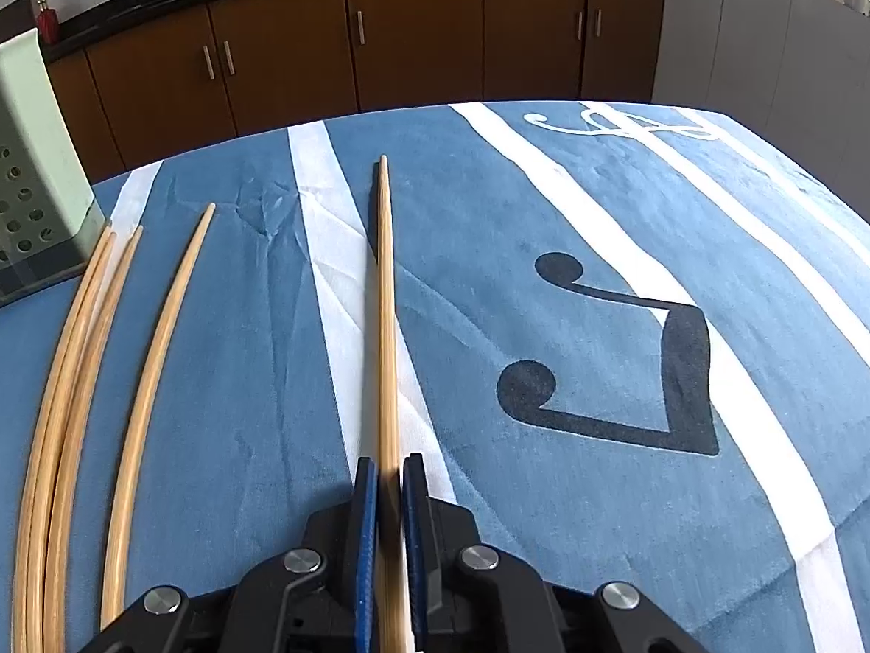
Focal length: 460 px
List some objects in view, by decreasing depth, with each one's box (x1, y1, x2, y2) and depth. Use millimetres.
brown wooden cabinet: [88, 7, 235, 168], 1043 mm
brown wooden cabinet: [48, 50, 125, 184], 909 mm

